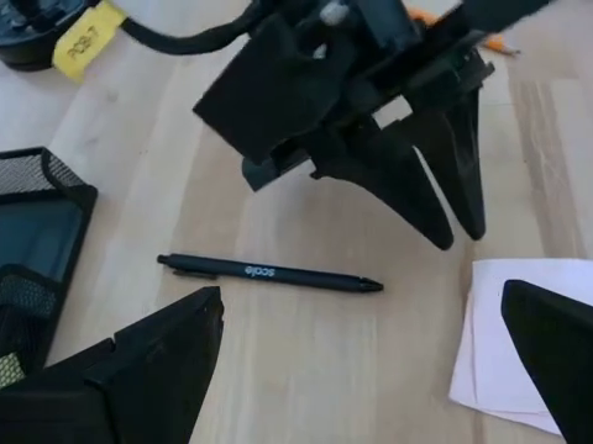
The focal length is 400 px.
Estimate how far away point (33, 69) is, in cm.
39.7
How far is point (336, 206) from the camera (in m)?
0.265
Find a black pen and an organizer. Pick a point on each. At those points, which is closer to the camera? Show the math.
Black pen: at (190, 265), depth ≈ 25.4 cm
Organizer: at (9, 201), depth ≈ 30.9 cm
Compare the depths: 25.4 < 30.9
Closer: black pen
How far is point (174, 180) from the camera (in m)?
0.299
